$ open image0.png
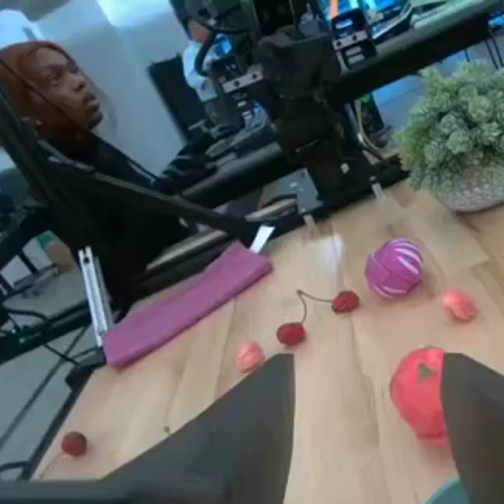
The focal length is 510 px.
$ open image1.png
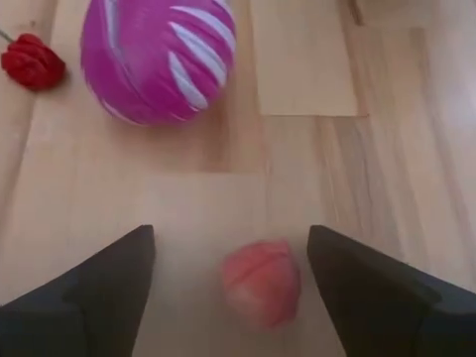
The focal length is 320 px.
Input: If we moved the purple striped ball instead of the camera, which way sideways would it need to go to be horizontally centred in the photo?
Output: Right.
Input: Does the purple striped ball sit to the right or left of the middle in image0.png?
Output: Right.
